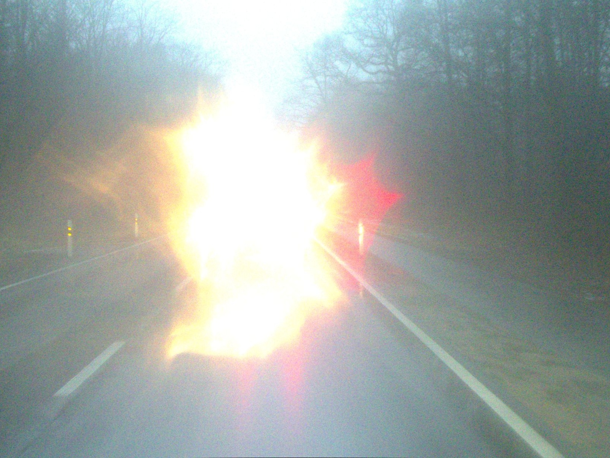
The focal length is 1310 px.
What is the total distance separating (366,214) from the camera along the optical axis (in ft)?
124

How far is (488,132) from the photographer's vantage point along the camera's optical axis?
56.9 metres

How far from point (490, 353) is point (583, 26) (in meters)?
21.4

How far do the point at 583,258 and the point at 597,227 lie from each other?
1078 mm

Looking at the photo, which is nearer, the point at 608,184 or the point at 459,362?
the point at 459,362

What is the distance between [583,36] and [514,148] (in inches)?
818

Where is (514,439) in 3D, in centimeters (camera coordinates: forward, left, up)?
(880, -141, -140)

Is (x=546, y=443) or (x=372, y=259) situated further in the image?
(x=372, y=259)

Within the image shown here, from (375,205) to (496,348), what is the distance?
23.5 metres

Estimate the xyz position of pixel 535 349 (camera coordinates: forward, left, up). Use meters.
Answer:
(14.75, -2.60, -1.35)

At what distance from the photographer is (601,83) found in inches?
1340

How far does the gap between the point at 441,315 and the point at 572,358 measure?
5.14 m

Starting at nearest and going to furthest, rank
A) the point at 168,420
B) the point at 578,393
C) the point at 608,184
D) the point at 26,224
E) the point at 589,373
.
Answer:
the point at 168,420 → the point at 578,393 → the point at 589,373 → the point at 608,184 → the point at 26,224

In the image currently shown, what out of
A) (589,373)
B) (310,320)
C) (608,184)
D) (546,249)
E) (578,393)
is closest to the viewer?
(578,393)

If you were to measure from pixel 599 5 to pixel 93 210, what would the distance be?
15373mm

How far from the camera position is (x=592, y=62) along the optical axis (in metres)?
34.6

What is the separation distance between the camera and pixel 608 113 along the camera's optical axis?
34.6 meters

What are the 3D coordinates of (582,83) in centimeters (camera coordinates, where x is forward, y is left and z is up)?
(3457, -733, 381)

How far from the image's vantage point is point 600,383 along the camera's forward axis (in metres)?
12.0

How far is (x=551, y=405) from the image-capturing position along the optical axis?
10387 millimetres

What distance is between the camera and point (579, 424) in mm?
9457

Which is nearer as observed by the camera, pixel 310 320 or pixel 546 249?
pixel 310 320

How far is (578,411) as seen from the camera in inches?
388
